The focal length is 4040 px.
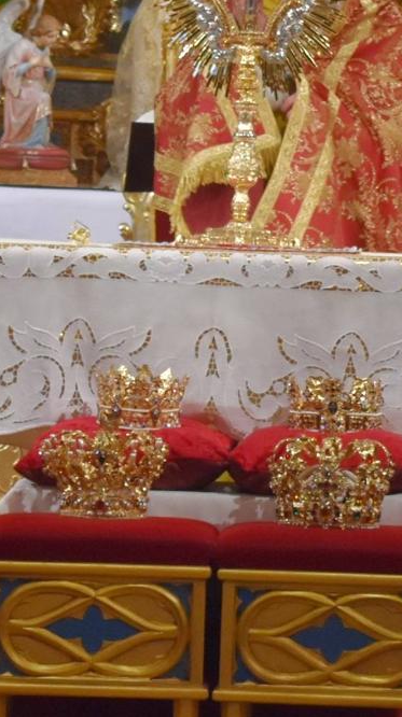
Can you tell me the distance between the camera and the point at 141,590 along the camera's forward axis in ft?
23.4

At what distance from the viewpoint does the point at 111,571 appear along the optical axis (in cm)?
711

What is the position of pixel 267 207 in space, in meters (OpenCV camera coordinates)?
(0.15, -0.35, 9.28)

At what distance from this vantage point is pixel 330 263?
24.6 ft

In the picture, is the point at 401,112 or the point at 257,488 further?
the point at 401,112

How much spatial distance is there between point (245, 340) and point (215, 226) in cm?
197

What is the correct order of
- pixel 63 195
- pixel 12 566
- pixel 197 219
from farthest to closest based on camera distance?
pixel 63 195
pixel 197 219
pixel 12 566

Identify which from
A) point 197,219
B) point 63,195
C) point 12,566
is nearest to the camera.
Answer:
point 12,566

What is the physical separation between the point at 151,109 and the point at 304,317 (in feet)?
15.4

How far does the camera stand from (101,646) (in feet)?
23.6

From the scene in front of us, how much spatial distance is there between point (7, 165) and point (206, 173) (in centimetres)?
299

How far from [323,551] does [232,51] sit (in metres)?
1.77

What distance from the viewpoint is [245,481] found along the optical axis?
7.72 metres

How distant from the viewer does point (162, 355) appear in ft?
24.7

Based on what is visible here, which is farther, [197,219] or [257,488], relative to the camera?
[197,219]

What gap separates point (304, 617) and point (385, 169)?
2.56 m

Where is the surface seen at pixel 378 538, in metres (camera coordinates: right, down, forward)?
(0.31, 0.32, 7.16)

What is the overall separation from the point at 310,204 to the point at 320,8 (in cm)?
67

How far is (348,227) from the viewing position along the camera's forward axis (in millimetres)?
9605

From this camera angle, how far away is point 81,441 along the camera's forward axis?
287 inches

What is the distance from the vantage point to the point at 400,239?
9.41m

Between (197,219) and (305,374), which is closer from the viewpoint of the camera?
(305,374)

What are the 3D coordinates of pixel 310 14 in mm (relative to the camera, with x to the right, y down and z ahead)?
(238, -746, 8741)
